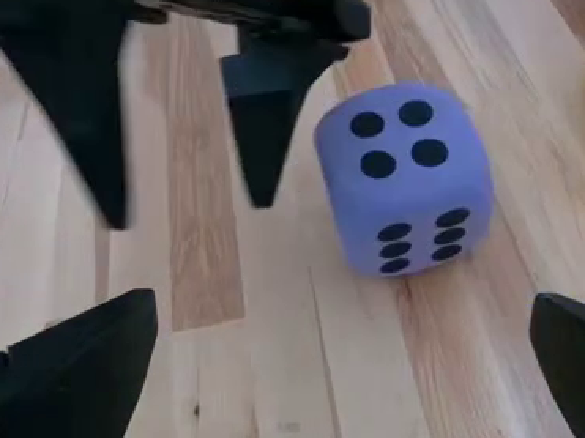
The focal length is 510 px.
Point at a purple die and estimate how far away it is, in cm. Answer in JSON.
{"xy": [404, 164], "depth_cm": 24.5}
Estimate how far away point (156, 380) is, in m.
0.30
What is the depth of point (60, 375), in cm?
7.1
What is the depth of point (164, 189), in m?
0.37
